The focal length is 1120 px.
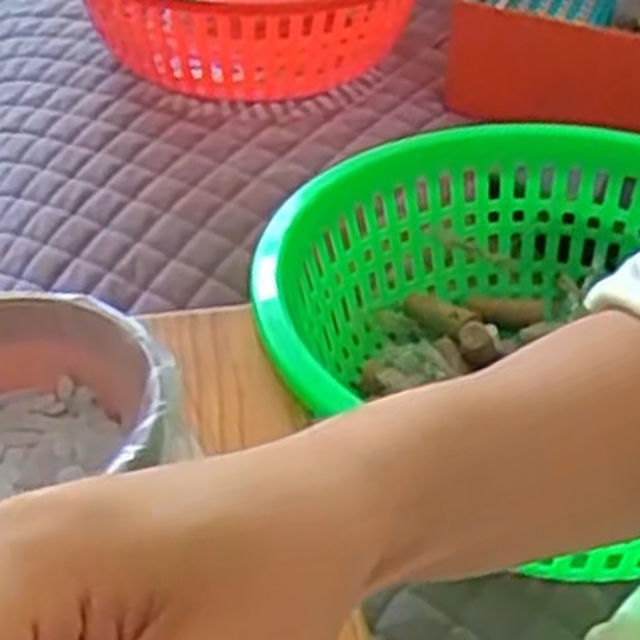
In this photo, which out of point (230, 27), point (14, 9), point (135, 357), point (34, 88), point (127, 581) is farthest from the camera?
point (14, 9)

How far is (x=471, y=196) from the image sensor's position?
716 millimetres

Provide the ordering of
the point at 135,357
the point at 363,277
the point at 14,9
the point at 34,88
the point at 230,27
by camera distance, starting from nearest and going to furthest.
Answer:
the point at 135,357 → the point at 363,277 → the point at 230,27 → the point at 34,88 → the point at 14,9

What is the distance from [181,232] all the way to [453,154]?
0.187 metres

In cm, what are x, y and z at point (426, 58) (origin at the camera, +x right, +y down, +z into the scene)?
(8.6, -21.2, 90.9)

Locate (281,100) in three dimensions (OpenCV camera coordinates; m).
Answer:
(-0.029, -0.164, 0.836)

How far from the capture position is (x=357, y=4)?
76.5cm

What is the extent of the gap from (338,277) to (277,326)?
0.344 ft

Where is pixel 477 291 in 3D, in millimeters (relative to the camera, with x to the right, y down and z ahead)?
(102, -19, 734)

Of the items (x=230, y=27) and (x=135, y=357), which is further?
(x=230, y=27)

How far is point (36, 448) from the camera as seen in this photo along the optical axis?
1.539ft

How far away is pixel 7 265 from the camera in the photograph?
76.2 cm

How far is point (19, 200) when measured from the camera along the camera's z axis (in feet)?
2.606

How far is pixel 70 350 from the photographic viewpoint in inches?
18.49

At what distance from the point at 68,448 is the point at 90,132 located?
415 millimetres

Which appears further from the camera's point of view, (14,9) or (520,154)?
(14,9)

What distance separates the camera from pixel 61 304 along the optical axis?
1.483 ft

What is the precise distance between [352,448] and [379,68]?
0.662m

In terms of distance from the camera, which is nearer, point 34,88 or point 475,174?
point 475,174

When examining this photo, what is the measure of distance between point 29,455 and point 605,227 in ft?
1.331

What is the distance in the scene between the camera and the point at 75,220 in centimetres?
76.5

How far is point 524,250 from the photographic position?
72.7 cm
